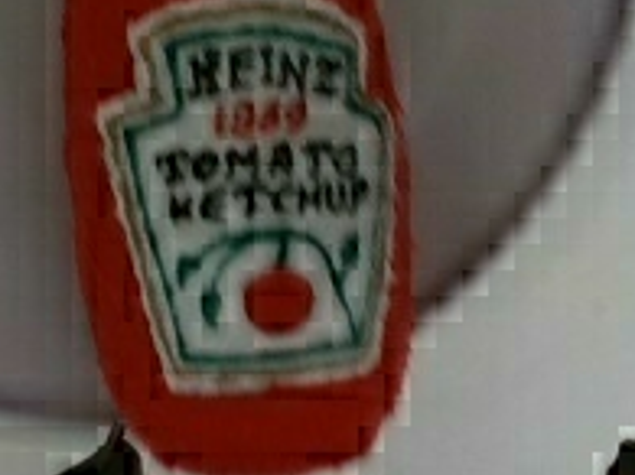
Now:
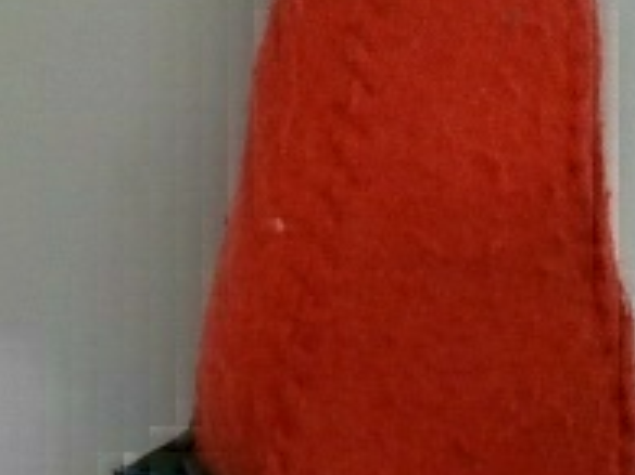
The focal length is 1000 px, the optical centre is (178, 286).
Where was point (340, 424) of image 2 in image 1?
out of view
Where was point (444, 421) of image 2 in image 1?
out of view
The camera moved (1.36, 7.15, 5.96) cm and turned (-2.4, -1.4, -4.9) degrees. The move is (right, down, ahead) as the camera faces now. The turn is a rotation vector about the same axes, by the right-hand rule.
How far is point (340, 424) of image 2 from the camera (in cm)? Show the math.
In image 1: out of view, so can't triangulate
Estimated depth ≈ 15.2 cm
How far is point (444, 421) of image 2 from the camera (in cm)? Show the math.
In image 1: out of view, so can't triangulate
Estimated depth ≈ 15.2 cm
